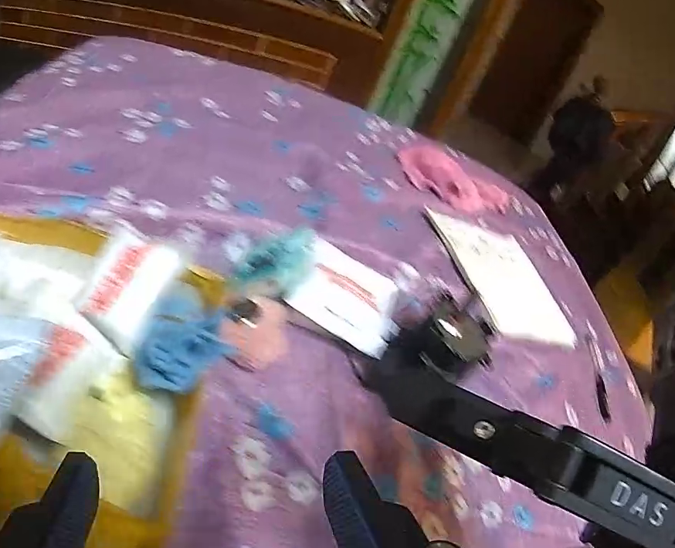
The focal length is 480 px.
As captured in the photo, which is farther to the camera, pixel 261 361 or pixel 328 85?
pixel 328 85

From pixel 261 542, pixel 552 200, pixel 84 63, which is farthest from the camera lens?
pixel 552 200

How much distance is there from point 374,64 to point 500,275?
912mm

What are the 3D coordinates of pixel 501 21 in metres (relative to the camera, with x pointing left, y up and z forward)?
(-0.525, 0.737, 1.211)

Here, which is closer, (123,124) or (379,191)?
(123,124)

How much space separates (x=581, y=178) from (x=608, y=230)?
54.7cm

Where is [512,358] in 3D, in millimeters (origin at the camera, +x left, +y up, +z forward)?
(-181, -78, 457)

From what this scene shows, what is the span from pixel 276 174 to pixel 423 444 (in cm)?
32.1

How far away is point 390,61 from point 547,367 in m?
1.09

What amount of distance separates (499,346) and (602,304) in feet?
7.04

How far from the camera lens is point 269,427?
27.6cm

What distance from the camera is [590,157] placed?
9.587 feet

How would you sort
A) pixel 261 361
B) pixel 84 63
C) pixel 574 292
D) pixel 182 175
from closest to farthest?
pixel 261 361
pixel 182 175
pixel 84 63
pixel 574 292

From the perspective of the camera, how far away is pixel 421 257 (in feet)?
1.66

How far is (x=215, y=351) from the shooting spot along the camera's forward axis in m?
0.23

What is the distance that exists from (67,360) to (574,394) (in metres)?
0.50

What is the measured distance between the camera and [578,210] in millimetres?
3132

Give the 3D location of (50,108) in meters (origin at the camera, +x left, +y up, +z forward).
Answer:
(0.294, 0.192, 0.427)

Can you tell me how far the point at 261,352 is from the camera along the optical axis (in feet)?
0.96

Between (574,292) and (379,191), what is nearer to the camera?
(379,191)

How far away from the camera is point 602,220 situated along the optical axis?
2.90m

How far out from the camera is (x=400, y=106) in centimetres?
149.7

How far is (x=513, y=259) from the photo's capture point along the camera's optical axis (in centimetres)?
62.8
